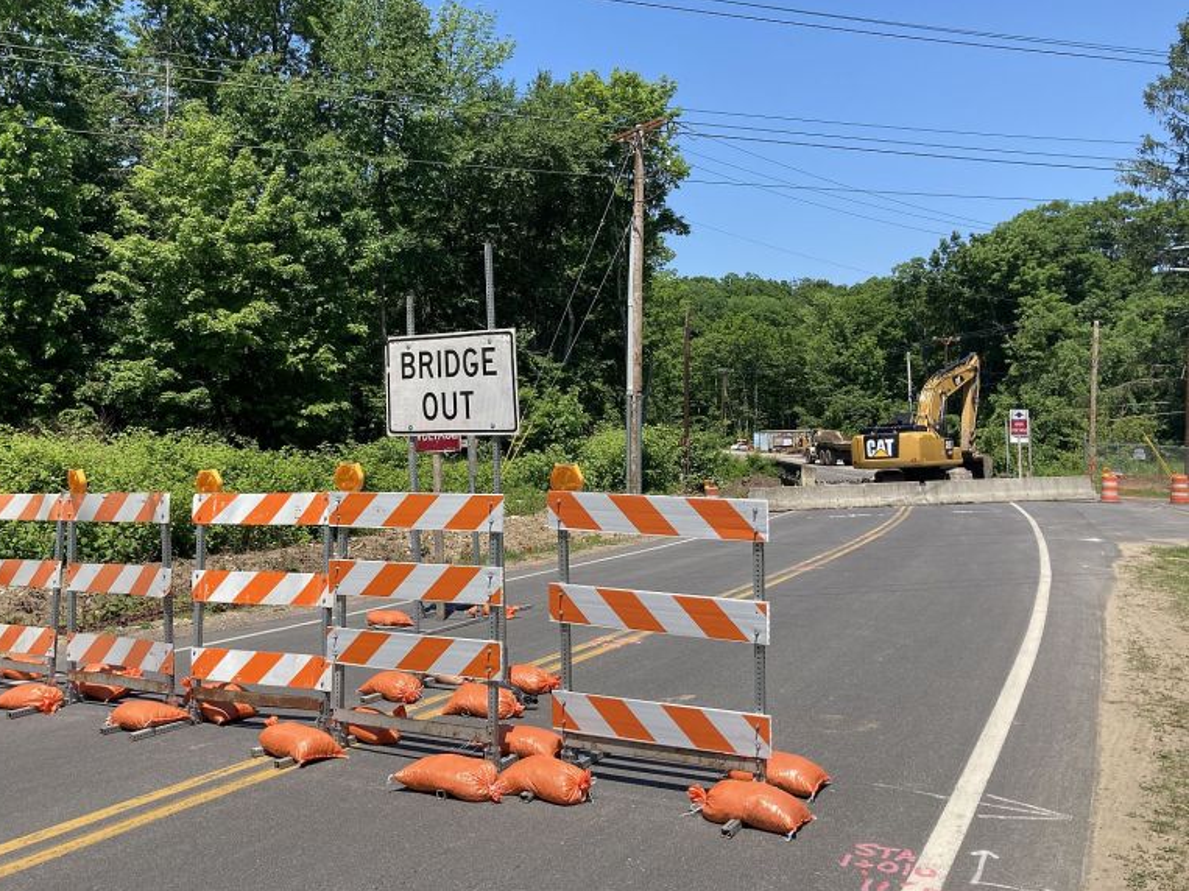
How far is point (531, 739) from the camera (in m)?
5.90
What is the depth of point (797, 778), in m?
5.26
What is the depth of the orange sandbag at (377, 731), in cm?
637.5
